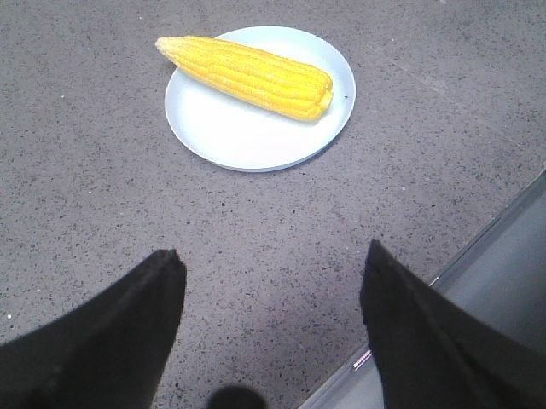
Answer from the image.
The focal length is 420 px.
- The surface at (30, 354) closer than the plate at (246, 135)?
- Yes.
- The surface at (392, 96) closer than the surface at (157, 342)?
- No.
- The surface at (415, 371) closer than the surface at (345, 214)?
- Yes.
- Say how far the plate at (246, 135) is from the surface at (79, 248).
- Approx. 17.4 centimetres.
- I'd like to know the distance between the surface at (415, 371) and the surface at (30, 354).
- Approx. 7.2 centimetres.
